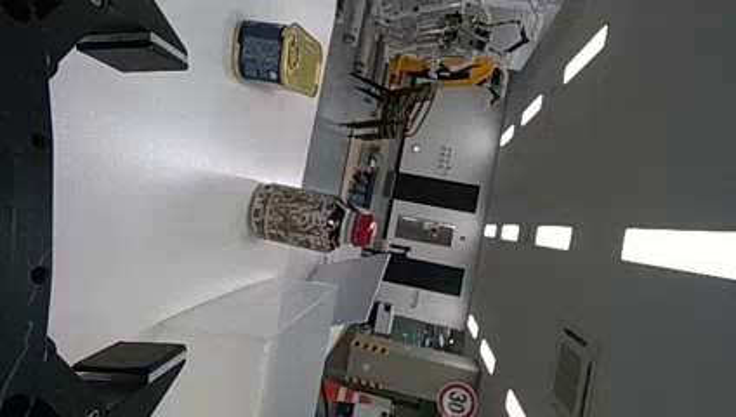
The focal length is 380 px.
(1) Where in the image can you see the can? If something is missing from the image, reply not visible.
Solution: (276, 56)
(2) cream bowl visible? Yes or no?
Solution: no
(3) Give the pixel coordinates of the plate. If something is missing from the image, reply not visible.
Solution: not visible
